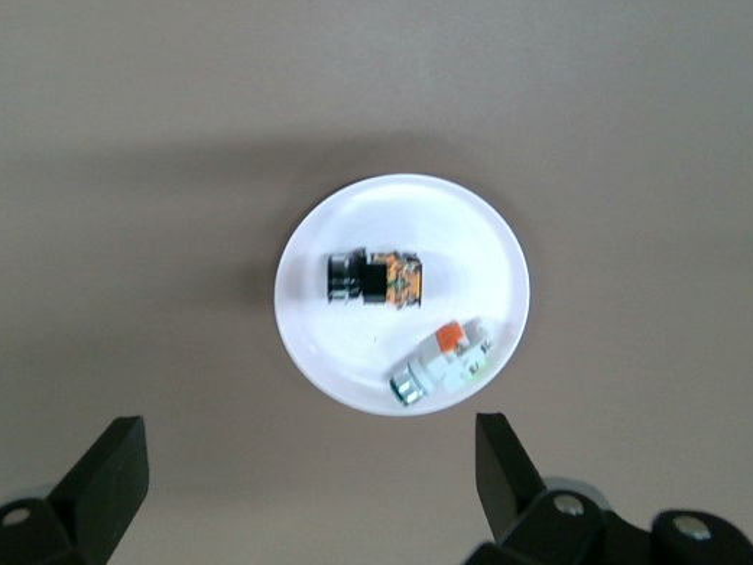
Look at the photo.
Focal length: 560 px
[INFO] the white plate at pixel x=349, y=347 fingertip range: 27.1 centimetres.
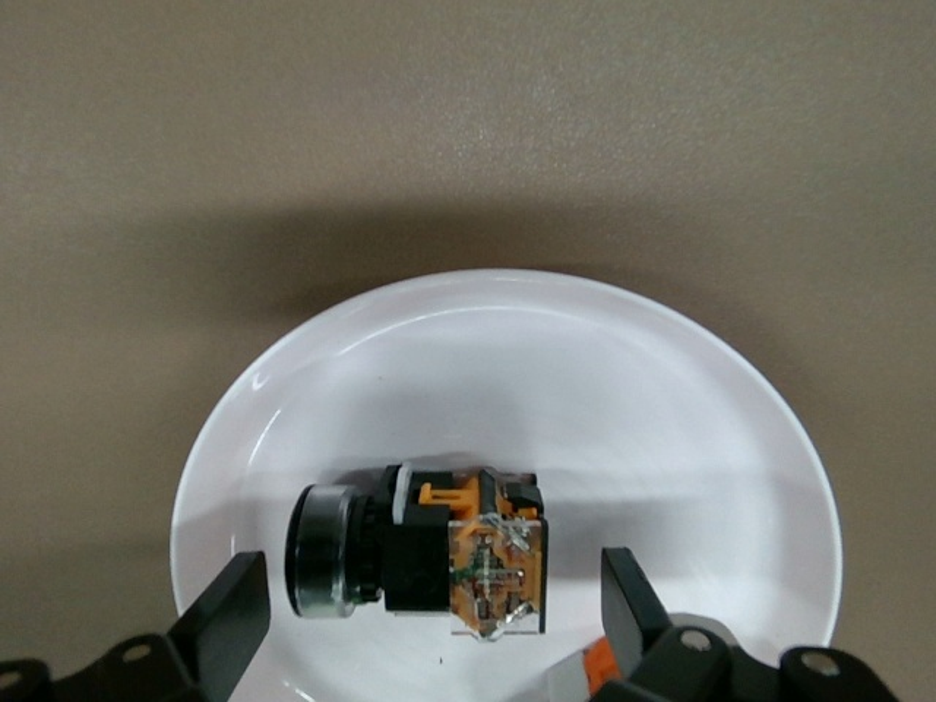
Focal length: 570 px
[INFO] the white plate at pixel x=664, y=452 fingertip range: 7.3 centimetres.
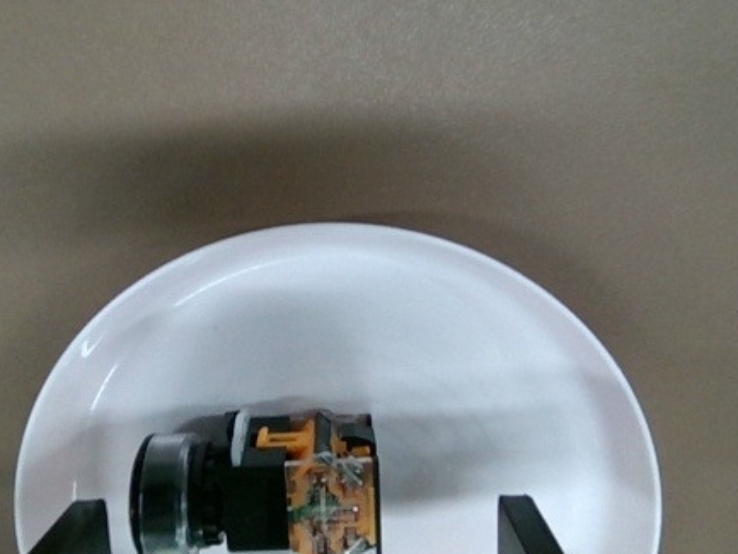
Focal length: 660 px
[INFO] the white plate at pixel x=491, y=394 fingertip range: 6.6 centimetres.
